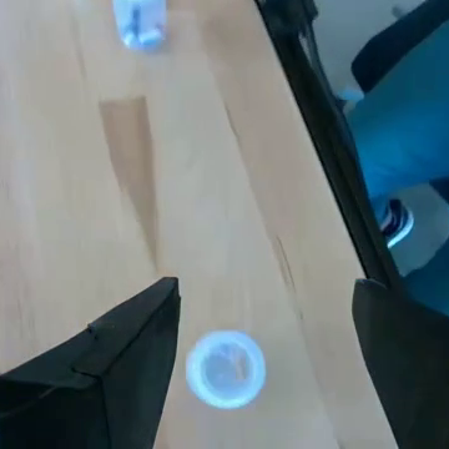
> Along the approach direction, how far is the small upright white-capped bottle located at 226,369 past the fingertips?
8.5 cm more.
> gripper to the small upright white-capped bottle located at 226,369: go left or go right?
Looks like left.
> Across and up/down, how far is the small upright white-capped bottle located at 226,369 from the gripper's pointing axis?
You'd move 1.7 cm left and 9.4 cm down.
